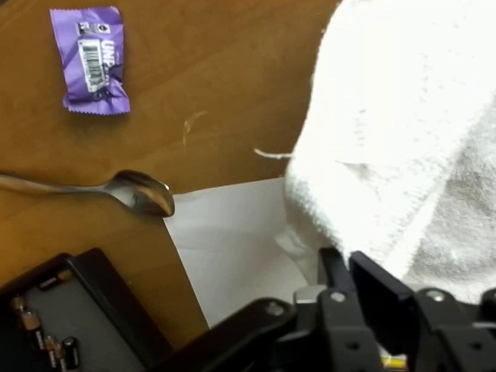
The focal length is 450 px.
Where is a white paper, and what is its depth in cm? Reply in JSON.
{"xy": [226, 223], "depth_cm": 36.0}
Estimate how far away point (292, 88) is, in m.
0.292
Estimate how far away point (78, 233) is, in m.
0.409
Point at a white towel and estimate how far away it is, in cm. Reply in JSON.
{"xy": [470, 172], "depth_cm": 28.8}
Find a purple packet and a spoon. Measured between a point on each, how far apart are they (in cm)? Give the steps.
Purple packet: pixel (86, 28), depth ≈ 29.2 cm
Spoon: pixel (142, 194), depth ≈ 34.9 cm
Offset in the image plane ≈ 10.7 cm
Depth offset = 34.9 − 29.2 = 5.7 cm
Distance = √(offset in the image plane² + depth offset²) = √(10.7² + 5.7²) = 12.1 cm
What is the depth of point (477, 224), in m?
0.305
